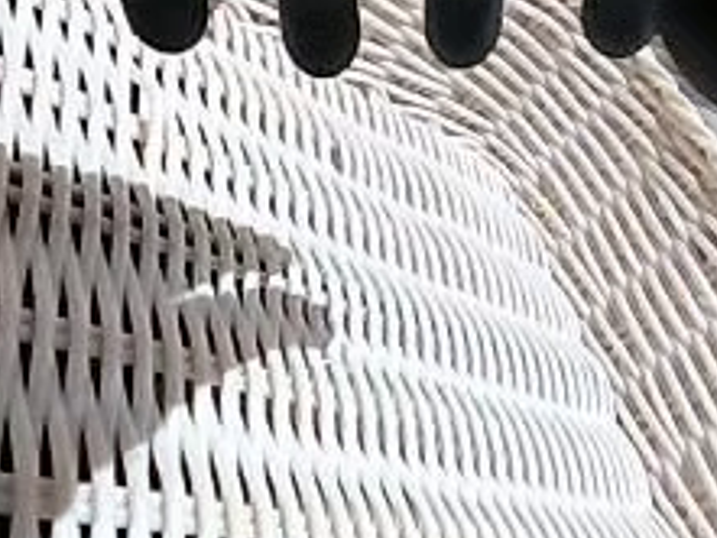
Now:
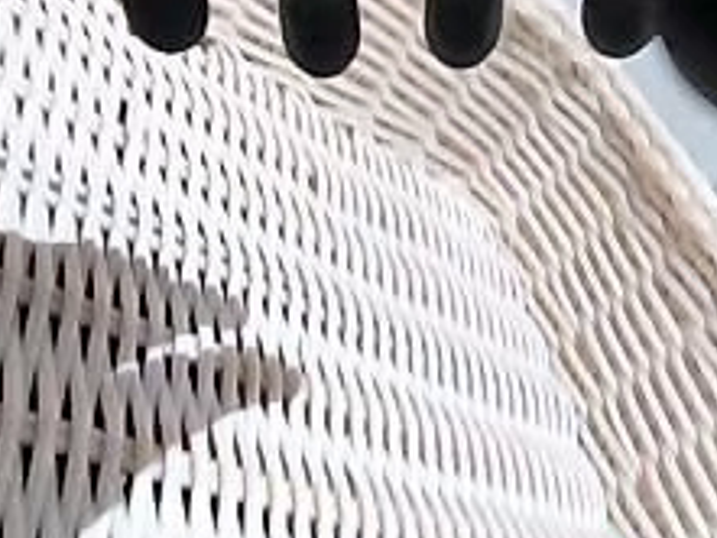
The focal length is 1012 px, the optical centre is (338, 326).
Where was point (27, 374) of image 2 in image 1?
[66, 437]
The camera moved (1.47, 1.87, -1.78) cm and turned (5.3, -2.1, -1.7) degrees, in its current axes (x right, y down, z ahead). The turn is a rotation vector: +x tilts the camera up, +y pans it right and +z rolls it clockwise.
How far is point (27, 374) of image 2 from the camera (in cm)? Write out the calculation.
Same point in image 1: (66, 437)
Lens distortion: small
With the camera's turn undone = (66, 437) rotated by (-5.3, 2.1, 1.7) degrees = (97, 524)
Parallax in y = 524 - 374 = 150 px
Pixels from centre = 524 - 326 = 198 px
Depth = (focal length * move down - pixels from centre * move ahead) / parallax = (1012 * 1.87 - 198 * (-1.78)) / 150 = (1892.44 - (-352.44)) / 150 = 2244.88 / 150 = 15.0 cm
